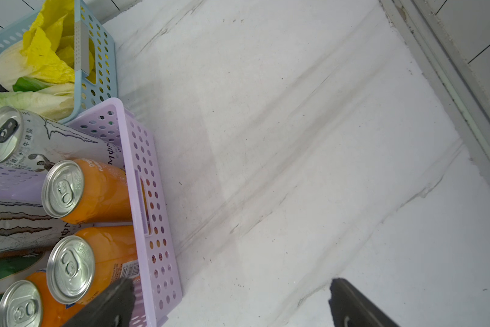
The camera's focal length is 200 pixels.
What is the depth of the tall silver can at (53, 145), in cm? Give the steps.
Real span ≈ 4.9 cm
Edges: (48, 170), (59, 123)
Span in the image = sqrt((59 - 48)^2 + (170 - 123)^2) = 48 px
Distance = focal length * real span / span in the image = 200 * 4.9 / 48 = 20.4 cm
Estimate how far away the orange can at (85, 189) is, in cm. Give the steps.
Real span ≈ 6.1 cm
Edges: (85, 159), (87, 222)
Span in the image = sqrt((87 - 85)^2 + (222 - 159)^2) = 63 px
Distance = focal length * real span / span in the image = 200 * 6.1 / 63 = 19.4 cm
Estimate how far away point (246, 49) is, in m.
0.309
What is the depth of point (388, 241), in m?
0.223
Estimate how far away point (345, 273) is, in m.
0.227
